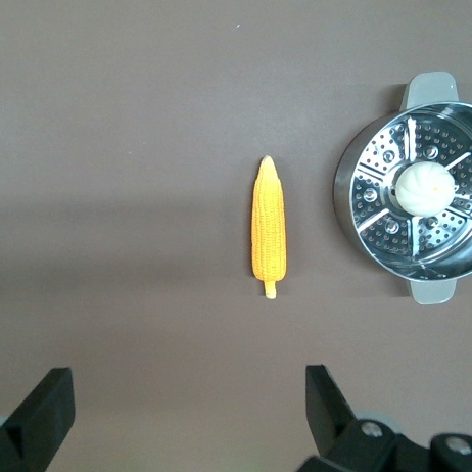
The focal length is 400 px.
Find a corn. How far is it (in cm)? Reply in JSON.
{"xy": [268, 217], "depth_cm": 56.3}
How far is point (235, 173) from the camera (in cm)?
58.4
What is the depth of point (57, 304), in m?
0.62
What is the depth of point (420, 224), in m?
0.59
